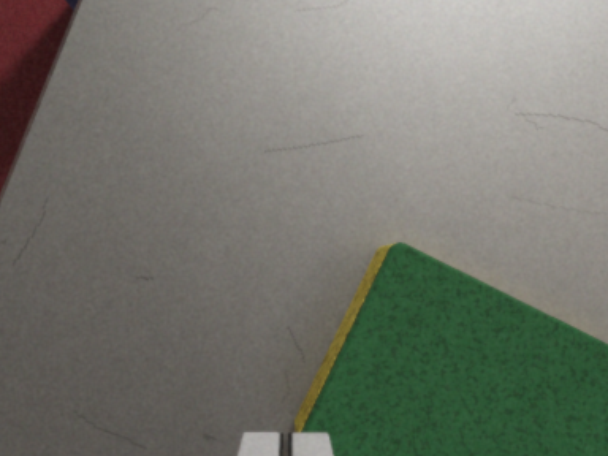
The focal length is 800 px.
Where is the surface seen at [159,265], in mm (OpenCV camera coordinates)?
(-47, 12, 259)

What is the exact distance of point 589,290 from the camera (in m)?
0.26

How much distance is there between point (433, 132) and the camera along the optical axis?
26.3 cm

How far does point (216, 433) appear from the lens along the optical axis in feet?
0.84

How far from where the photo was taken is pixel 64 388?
10.08 inches

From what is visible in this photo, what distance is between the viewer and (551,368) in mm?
223

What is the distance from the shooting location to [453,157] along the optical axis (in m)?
0.26

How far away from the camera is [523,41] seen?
0.872ft

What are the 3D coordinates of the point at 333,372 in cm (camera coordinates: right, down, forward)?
(0.8, 4.0, 22.2)

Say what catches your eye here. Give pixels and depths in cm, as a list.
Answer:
- sponge (501, 418): 22.2 cm

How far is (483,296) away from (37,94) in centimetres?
95.4

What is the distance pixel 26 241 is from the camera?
25.8 centimetres
